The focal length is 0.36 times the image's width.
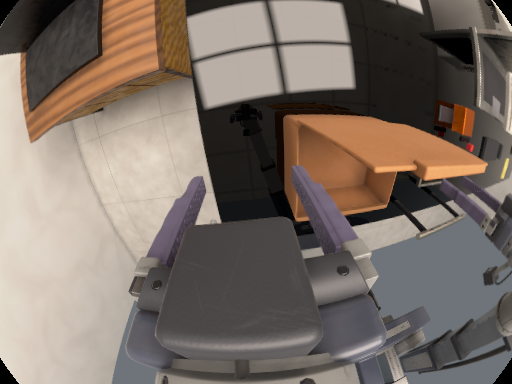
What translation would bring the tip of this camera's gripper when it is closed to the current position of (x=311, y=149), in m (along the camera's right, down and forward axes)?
(0.127, -0.079, 0.208)

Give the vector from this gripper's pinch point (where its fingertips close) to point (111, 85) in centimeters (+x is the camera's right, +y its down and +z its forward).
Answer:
(-43.6, -31.5, 20.5)

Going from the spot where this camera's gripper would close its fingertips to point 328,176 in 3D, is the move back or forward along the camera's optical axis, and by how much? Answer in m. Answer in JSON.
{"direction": "forward", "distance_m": 0.243}

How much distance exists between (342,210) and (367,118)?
19.9 centimetres

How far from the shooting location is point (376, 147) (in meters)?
0.120

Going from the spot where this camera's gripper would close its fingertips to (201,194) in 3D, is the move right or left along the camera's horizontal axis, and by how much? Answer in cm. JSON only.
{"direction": "left", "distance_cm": 3.9}

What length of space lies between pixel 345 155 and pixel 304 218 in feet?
0.609

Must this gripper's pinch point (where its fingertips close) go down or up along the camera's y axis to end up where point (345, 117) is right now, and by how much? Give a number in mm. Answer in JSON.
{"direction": "up", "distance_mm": 132}

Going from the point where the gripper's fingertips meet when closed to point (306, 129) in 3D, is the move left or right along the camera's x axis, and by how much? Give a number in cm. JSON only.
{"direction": "right", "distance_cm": 11.2}

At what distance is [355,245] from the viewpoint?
7.4 centimetres

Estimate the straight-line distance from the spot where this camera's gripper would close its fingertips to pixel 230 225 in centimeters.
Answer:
12.1

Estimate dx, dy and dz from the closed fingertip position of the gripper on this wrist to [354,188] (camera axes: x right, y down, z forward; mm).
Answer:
(254, 3, 247)

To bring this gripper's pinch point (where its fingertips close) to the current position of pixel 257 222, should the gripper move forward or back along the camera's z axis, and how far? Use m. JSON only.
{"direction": "back", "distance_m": 0.119}

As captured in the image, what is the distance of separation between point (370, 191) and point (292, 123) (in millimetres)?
275

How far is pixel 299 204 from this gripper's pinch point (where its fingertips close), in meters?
0.237

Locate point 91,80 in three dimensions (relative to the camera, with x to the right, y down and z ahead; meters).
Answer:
(-0.537, -0.364, 0.346)

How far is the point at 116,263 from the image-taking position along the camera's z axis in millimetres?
1355

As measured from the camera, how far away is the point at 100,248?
118.4 cm

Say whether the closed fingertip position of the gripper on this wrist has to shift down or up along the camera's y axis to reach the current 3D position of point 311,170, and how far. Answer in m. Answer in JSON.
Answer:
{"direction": "up", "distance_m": 0.036}

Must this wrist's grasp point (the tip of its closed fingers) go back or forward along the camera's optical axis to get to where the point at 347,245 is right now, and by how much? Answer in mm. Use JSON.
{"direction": "back", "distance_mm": 93}
